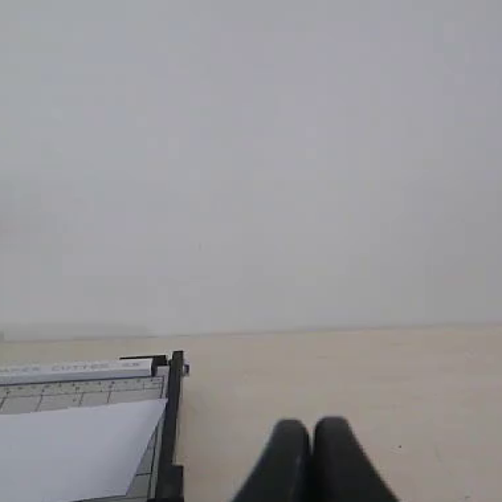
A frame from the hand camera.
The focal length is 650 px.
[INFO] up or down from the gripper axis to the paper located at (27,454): down
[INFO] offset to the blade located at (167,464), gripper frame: left by 0.094 meters, down by 0.188 meters, forward by 0.265 meters
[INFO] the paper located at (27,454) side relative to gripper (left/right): left
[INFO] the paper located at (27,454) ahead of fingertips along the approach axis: 0.274 meters
